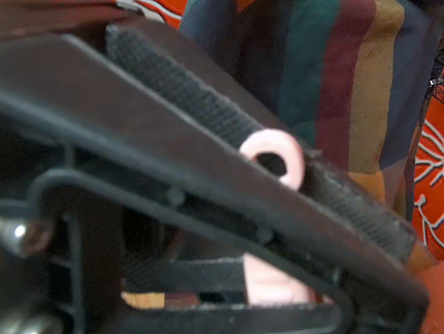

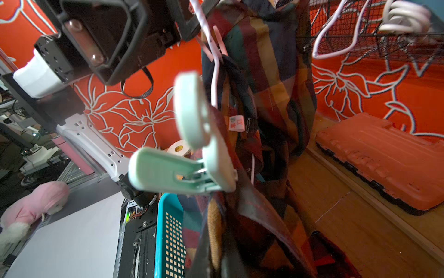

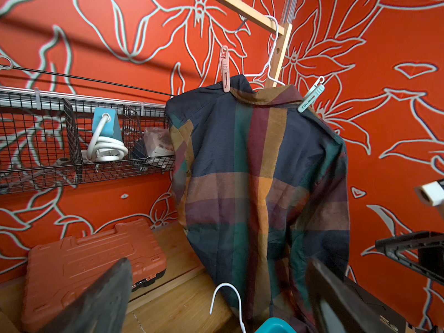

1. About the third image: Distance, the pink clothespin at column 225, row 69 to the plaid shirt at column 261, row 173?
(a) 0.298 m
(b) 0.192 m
b
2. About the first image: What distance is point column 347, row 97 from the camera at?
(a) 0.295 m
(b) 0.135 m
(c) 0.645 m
a
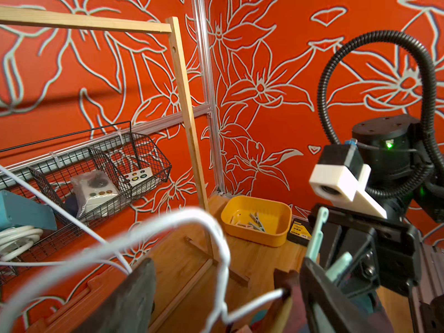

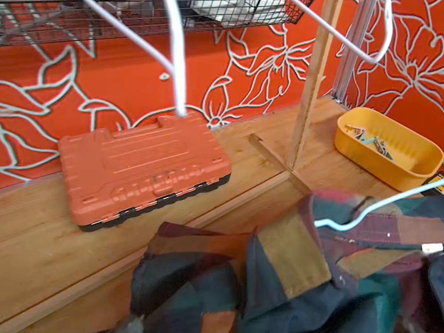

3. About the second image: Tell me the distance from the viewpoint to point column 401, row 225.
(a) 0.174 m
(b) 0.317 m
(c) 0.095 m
b
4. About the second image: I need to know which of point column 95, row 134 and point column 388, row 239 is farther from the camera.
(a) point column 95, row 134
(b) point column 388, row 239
a
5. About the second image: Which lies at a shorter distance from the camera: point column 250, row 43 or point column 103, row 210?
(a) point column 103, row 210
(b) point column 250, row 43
b
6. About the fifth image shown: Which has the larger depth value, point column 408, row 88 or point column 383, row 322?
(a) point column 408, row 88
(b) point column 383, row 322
a
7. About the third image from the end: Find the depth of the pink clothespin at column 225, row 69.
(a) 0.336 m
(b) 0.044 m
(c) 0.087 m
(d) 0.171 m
a
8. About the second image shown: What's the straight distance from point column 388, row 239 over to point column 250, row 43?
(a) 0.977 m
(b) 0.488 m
b
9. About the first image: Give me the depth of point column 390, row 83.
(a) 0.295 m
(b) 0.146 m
a
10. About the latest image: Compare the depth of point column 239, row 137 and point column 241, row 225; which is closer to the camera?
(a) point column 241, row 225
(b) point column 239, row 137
a
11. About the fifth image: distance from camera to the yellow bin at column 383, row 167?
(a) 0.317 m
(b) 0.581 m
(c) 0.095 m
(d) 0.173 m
b
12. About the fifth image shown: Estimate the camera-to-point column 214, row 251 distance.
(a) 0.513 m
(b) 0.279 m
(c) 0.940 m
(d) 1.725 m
b
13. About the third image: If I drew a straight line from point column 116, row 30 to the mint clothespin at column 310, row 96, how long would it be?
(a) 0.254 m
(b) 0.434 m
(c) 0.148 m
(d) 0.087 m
b
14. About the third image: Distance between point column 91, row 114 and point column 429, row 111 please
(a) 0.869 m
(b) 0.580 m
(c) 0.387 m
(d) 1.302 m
a
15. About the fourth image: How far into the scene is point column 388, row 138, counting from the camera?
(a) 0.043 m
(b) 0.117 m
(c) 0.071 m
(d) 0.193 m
d
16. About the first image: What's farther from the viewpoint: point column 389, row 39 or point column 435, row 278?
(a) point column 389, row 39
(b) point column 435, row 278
b
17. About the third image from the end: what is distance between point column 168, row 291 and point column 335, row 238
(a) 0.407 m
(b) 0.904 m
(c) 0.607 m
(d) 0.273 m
a
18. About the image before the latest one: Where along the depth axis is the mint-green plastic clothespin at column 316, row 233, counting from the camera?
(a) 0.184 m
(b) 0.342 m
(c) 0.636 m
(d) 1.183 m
a
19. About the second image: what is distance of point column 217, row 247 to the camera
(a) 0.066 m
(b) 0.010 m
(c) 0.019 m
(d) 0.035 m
a
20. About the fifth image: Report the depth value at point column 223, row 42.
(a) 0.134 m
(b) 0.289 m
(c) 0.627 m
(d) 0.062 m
c
